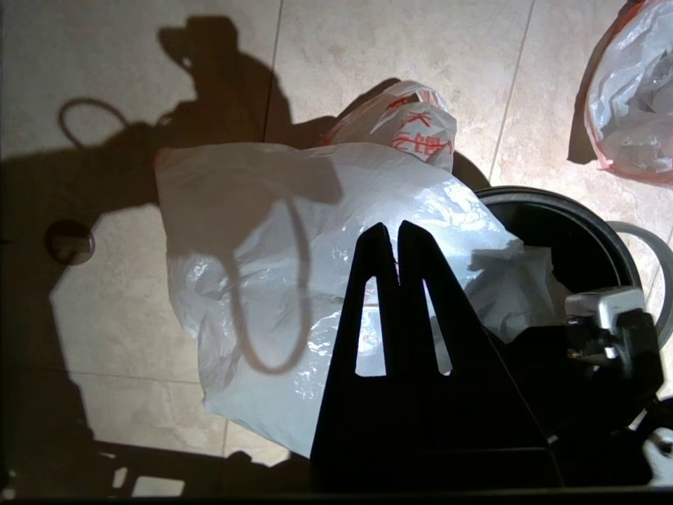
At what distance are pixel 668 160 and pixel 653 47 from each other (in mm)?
119

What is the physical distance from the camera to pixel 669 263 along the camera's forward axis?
0.641m

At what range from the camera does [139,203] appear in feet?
1.894

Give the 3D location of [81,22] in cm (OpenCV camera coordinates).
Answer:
(-28.8, -26.0, 53.1)

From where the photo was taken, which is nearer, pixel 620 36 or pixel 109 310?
pixel 620 36

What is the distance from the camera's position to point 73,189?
0.569 m

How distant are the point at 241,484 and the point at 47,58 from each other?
61.8 cm

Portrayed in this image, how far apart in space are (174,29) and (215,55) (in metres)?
0.052

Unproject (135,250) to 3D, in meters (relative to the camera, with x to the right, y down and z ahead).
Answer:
(-0.255, -0.002, 0.591)

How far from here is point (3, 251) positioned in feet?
1.904

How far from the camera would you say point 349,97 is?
1.851 feet

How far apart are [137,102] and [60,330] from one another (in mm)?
312

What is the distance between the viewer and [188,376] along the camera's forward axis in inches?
25.17

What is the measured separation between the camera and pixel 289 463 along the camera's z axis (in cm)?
68.7

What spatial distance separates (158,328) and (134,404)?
0.119 metres

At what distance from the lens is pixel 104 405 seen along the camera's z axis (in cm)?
63.9

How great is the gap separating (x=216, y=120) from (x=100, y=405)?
16.42 inches

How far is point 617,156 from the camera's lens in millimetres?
518

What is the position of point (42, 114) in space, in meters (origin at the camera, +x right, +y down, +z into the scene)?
(-0.344, -0.161, 0.549)
